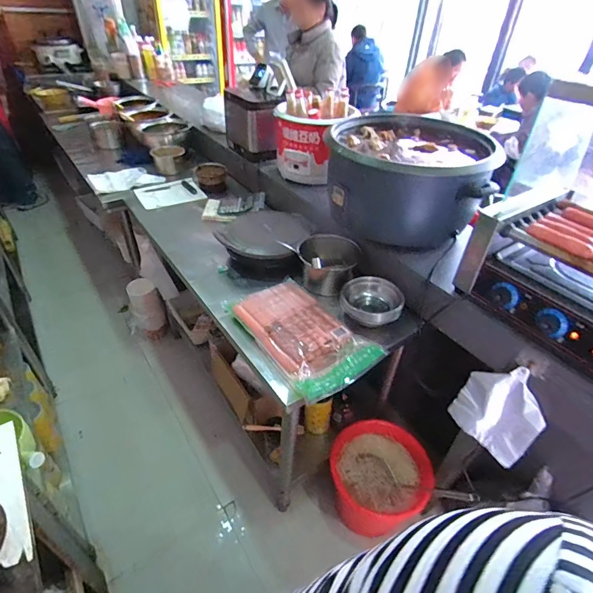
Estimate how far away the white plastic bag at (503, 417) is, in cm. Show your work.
Opposite edges: (470, 375), (538, 437)
Physical size ≈ 22.3 cm
Apparent size = √((538 - 470)² + (437 - 375)²) = 92 px
Focal length ≈ 380 px
Distance from the camera = focal length · physical size / apparent size = 380 · 22.3 / 92 = 92.1 cm
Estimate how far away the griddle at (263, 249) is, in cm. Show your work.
Opposite edges: (213, 231), (313, 231)
Physical size ≈ 32.7 cm
Apparent size = 313 - 213 = 100 px
Distance from the camera = focal length · physical size / apparent size = 380 · 32.7 / 100 = 124.3 cm
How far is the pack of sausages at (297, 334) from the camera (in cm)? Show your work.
Opposite edges: (267, 287), (345, 388)
Physical size ≈ 32.4 cm
Apparent size = √((345 - 267)² + (388 - 287)²) = 128 px
Distance from the camera = focal length · physical size / apparent size = 380 · 32.4 / 128 = 96.2 cm
